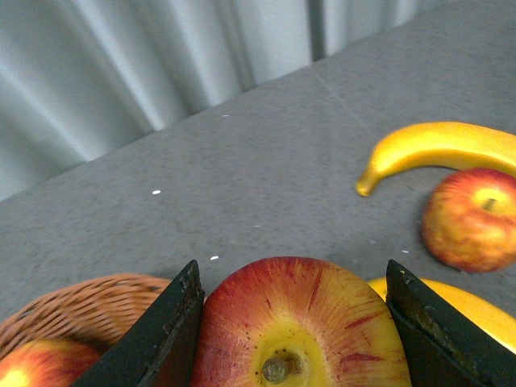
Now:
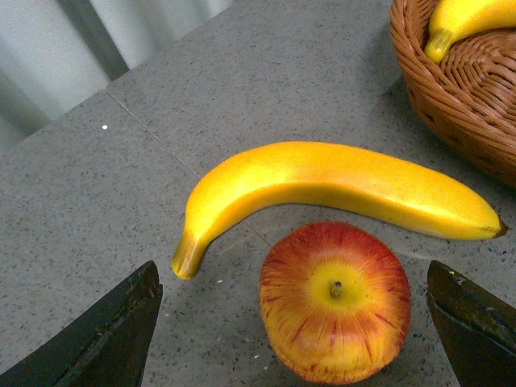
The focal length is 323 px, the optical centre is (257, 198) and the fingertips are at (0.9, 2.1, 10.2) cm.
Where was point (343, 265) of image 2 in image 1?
[498, 191]
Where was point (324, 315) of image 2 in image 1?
[481, 212]
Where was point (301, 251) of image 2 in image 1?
[471, 178]
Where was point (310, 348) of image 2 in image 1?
[469, 226]
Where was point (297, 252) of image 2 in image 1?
[469, 178]
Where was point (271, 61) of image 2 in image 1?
[443, 67]
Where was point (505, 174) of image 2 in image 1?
out of view
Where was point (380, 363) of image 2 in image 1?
[513, 248]
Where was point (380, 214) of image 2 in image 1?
out of view
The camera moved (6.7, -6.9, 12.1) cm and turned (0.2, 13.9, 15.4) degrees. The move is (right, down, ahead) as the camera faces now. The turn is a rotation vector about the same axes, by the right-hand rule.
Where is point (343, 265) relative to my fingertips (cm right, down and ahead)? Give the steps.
Same point in image 1: (498, 191)
Lens distortion: small
Without the rotation = (498, 191) rotated by (-0.2, -13.9, -15.4) degrees = (385, 147)
Disparity in y = 147 − 265 = -118 px
Pixels from centre = 147 − 198 = -51 px
Depth = (focal length × move down − pixels from centre × move ahead) ÷ disparity = (323 × (-6.9) − (-51) × 12.1) ÷ (-118) = (-2228.7 − (-617.1)) ÷ (-118) = -1611.6 ÷ (-118) = 13.7 cm
Right of the camera = (x − centre x) × depth ÷ focal length = (343 − 257) × 13.7 ÷ 323 = 3.6 cm
Down from the camera = (y − centre y) × depth ÷ focal length = (265 − 198) × 13.7 ÷ 323 = 2.8 cm
Offset = (right, down, depth) − fingertips = (3.6, 2.8, 13.7) − (0.9, 2.1, 10.2) = (2.7, 0.7, 3.5) cm
Is that point where the fingertips would close? no
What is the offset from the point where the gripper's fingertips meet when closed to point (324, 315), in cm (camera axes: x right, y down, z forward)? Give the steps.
Same point in image 1: (481, 212)
Lens distortion: small
Without the rotation = (481, 212) rotated by (-0.2, -13.9, -15.4) degrees = (377, 168)
Disparity in y = 168 − 315 = -147 px
Pixels from centre = 168 − 198 = -30 px
Depth = (focal length × move down − pixels from centre × move ahead) ÷ disparity = (323 × (-6.9) − (-30) × 12.1) ÷ (-147) = (-2228.7 − (-363)) ÷ (-147) = -1865.7 ÷ (-147) = 12.7 cm
Right of the camera = (x − centre x) × depth ÷ focal length = (324 − 257) × 12.7 ÷ 323 = 2.6 cm
Down from the camera = (y − centre y) × depth ÷ focal length = (315 − 198) × 12.7 ÷ 323 = 4.6 cm
Offset = (right, down, depth) − fingertips = (2.6, 4.6, 12.7) − (0.9, 2.1, 10.2) = (1.7, 2.5, 2.5) cm
Is that point where the fingertips would close? no
